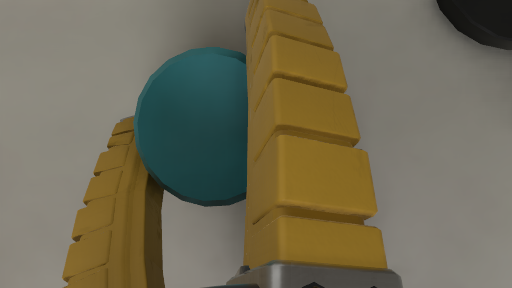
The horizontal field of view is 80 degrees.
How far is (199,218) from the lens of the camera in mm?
200

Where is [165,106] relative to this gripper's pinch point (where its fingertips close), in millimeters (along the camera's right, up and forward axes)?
(-23, -3, -34)

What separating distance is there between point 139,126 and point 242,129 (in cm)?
3.7

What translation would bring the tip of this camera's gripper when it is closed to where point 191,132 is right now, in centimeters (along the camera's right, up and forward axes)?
(-1.4, -1.2, -3.4)

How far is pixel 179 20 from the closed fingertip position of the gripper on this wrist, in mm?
90

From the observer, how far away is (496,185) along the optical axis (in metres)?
0.18

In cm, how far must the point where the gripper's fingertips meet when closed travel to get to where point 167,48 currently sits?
8.5

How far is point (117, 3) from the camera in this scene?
19.5cm

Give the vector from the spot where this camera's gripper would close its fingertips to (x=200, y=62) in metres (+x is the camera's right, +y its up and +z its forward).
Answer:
(-0.011, 0.011, -0.036)

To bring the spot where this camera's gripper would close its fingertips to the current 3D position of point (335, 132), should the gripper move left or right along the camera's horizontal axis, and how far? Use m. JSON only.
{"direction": "right", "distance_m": 0.023}

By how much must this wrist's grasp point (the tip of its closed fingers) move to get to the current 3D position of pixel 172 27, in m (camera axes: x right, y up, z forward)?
(-0.045, 0.058, 0.053)

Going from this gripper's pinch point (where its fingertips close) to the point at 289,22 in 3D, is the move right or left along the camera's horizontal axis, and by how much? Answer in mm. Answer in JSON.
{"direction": "right", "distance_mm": 17}

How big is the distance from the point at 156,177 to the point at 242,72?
48 millimetres

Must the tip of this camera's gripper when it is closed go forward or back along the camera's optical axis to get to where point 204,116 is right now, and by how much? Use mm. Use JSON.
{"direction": "back", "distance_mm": 35}

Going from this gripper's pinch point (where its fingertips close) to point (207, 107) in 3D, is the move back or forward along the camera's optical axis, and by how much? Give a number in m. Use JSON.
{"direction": "back", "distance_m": 0.036}

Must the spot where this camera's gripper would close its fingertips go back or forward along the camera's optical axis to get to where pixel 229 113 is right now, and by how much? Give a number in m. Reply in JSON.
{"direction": "back", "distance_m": 0.036}

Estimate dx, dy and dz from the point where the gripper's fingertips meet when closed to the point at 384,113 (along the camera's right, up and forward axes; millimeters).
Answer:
(86, 2, 44)

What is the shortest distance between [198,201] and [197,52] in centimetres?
5.2

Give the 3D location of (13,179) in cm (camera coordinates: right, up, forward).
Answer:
(-16.8, -2.5, 21.0)

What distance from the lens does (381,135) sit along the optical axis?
185 millimetres
